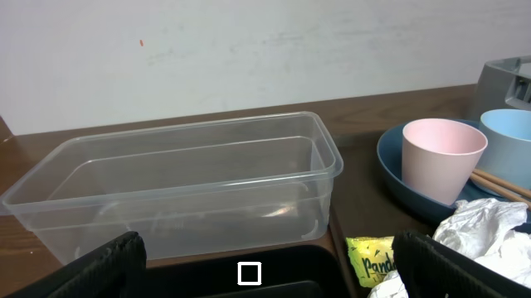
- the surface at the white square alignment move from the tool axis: 1.6 centimetres left / 14.0 centimetres down
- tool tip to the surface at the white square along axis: 10.2 centimetres
